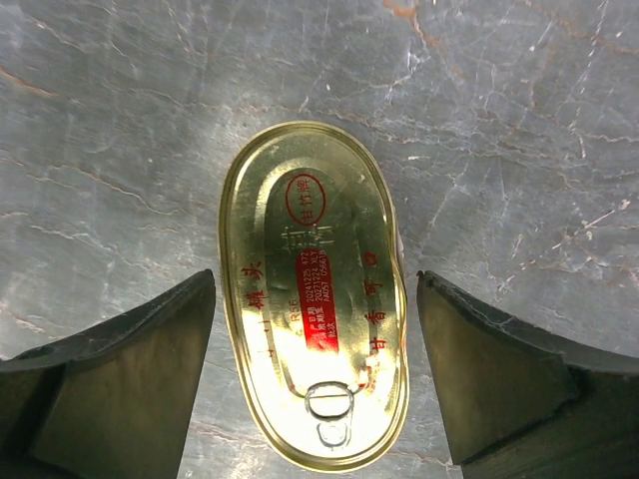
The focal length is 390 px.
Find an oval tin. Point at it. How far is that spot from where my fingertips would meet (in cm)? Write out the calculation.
Where the fingertips would meet: pixel (314, 284), depth ≈ 14.9 cm
Oval tin: pixel (314, 274), depth ≈ 14.7 cm
Ahead = object depth − fingertip depth = 14.7 − 14.9 = -0.2 cm
Right of the fingertips ≈ 0.0 cm
Down from the fingertips ≈ -0.4 cm
Total distance = √(ahead² + right² + down²) = √((-0.2)² + 0.0² + (-0.4)²) = 0.4 cm
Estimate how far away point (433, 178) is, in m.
0.183
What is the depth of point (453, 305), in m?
0.110
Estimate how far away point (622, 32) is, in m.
0.165
